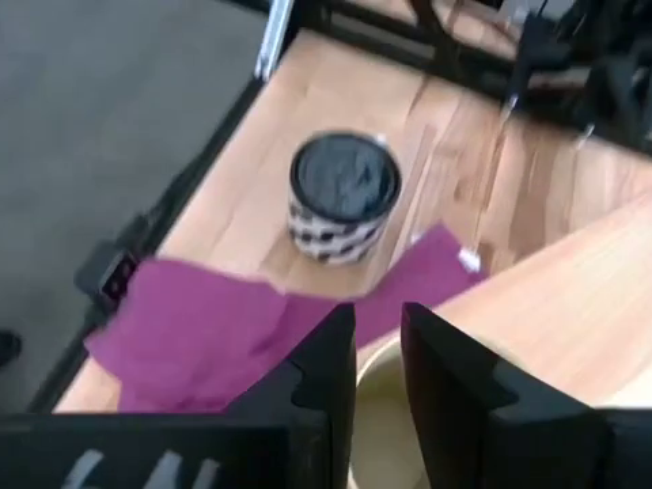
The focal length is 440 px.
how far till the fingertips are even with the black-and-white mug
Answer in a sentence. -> To be level with the black-and-white mug, the gripper must still advance 10.9 inches.
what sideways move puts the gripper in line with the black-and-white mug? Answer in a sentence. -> The off-center distance of the black-and-white mug from the gripper centerline is 0.6 inches to the left.
